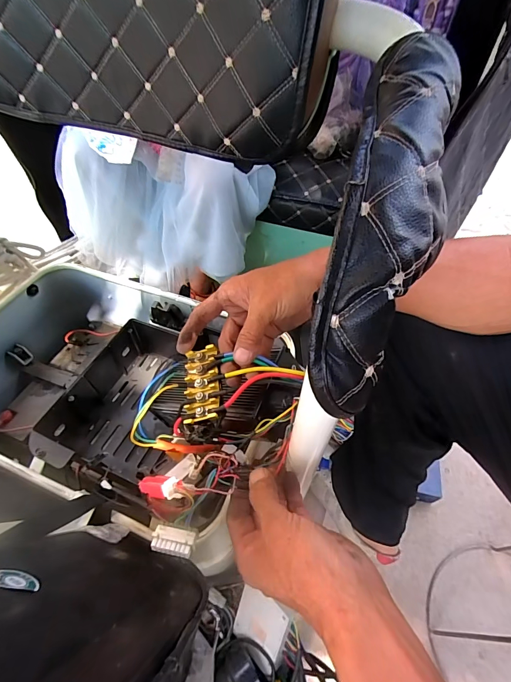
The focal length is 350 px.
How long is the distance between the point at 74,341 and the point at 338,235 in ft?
2.001

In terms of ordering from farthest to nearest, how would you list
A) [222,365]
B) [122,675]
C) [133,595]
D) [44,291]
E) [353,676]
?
[44,291] > [222,365] > [133,595] > [353,676] > [122,675]

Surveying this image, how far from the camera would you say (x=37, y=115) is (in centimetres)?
38.8

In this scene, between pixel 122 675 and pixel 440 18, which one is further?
pixel 440 18

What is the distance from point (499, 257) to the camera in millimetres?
331

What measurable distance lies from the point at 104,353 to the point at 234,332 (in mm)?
235

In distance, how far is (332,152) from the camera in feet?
2.092

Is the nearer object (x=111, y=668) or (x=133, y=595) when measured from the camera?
(x=111, y=668)

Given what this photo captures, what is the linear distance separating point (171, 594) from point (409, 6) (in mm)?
934

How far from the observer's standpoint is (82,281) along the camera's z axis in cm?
63.0

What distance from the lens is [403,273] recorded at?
0.184 meters

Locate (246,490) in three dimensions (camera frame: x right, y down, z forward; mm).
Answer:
(-8, 138, 324)

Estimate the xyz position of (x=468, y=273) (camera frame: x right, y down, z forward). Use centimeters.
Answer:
(20.6, -6.5, 33.8)

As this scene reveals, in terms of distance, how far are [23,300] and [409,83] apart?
0.620 m

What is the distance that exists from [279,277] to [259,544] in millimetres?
235

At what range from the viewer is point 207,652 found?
48.5 centimetres

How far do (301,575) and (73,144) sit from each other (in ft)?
2.130

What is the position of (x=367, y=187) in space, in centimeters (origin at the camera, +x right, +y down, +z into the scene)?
(5.9, -8.2, 18.6)

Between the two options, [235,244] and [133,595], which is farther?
[235,244]

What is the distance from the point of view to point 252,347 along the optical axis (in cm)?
35.0

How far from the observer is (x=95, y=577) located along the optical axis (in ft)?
0.856

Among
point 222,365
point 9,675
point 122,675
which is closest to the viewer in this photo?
point 9,675

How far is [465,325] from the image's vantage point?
354 millimetres
